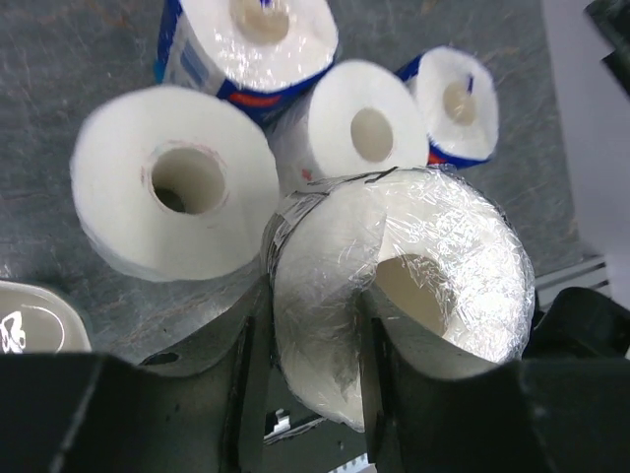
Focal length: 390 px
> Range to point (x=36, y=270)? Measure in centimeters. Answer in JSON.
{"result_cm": 26.8}
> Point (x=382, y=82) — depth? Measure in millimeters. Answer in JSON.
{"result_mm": 286}
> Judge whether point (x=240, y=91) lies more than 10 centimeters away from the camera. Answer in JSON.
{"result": true}
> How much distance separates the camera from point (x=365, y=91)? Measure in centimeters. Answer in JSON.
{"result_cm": 27.8}
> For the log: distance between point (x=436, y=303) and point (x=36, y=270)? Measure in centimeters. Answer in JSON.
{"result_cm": 27.5}
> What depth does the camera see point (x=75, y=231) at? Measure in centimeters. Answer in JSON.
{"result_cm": 28.1}
